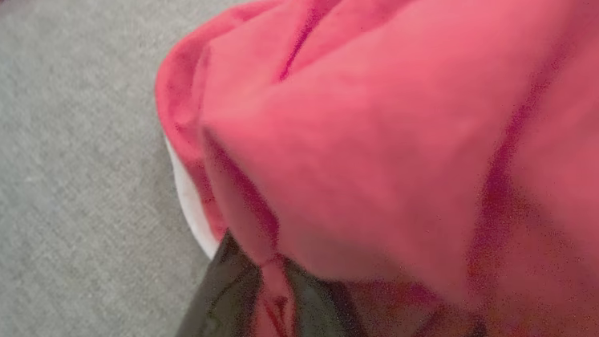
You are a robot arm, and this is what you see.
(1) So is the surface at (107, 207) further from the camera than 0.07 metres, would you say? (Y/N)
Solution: Y.
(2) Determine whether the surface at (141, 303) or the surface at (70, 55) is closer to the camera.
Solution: The surface at (141, 303).
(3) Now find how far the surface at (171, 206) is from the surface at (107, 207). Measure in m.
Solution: 0.018 metres.
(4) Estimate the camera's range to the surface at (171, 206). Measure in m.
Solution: 0.110 metres.
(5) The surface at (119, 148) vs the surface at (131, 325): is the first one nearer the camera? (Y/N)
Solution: N.
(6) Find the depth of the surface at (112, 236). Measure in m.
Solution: 0.104 metres.
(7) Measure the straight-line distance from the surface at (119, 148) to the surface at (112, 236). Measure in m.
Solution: 0.030 metres.
